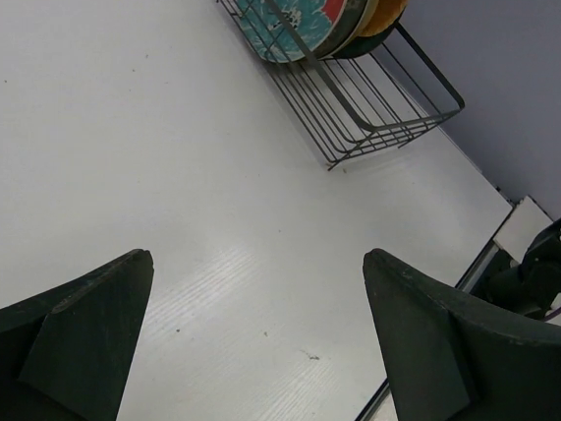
* **depth to point x=324, y=356:** 0.402 m
* **sensor-to-point x=15, y=125 distance:** 0.383 m
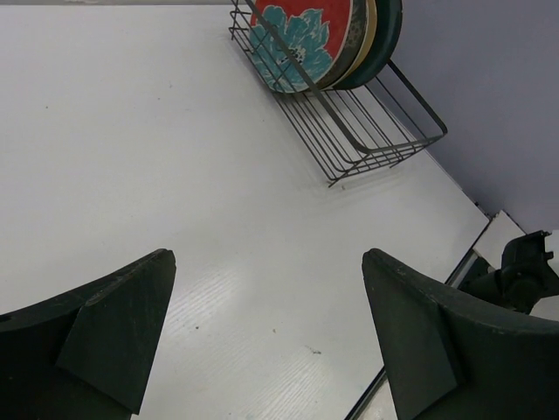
* **depth to point x=250, y=144:** 0.529 m
* **sensor-to-point x=486, y=104 distance:** 0.698 m
